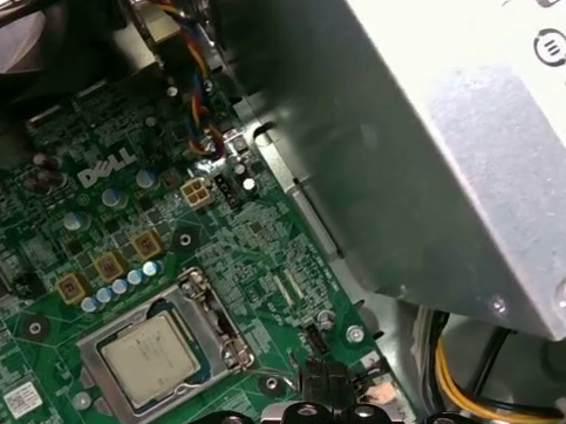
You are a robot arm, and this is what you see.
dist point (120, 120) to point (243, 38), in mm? Roughly 82mm in a straight line.
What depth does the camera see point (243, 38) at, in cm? The depth is 16.6cm.
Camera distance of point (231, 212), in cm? I'd say 21.4cm.
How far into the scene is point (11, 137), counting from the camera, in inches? 7.6in from the camera.
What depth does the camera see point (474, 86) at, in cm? 7.5cm.
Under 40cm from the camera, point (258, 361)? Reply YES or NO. YES
